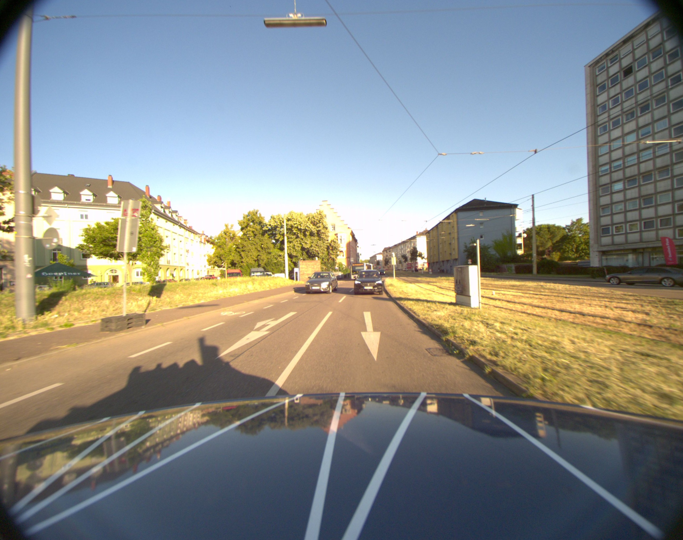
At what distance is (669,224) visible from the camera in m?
28.3

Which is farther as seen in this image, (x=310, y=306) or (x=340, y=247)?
(x=340, y=247)

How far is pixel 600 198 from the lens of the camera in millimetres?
34957

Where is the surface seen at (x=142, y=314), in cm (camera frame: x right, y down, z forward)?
(-756, 158, 903)

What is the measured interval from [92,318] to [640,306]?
2054 centimetres

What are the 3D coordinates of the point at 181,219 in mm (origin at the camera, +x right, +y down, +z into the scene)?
(-39942, -13169, 59322)

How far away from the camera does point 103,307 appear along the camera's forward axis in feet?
28.3

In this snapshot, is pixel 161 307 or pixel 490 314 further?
pixel 161 307

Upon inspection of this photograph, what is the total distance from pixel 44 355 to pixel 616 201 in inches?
2105

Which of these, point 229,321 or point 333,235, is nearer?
point 229,321

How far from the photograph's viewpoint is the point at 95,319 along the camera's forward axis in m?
7.69

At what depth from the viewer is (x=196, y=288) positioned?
1421cm

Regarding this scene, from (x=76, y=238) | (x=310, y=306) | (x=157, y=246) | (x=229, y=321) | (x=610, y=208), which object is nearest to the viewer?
(x=229, y=321)

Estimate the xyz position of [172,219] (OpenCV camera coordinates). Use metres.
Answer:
(-36.34, -11.33, 51.05)

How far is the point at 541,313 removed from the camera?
9.02m

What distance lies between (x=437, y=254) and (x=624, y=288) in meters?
61.2

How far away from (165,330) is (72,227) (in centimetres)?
5194

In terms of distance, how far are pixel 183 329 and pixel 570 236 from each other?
86.7 meters

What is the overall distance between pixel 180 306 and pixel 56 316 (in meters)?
3.81

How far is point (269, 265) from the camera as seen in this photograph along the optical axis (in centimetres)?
4960

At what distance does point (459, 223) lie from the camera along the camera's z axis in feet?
188

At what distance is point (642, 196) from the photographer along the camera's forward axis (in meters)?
30.6

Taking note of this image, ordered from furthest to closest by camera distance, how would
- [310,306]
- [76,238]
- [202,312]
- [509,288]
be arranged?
[76,238]
[509,288]
[310,306]
[202,312]
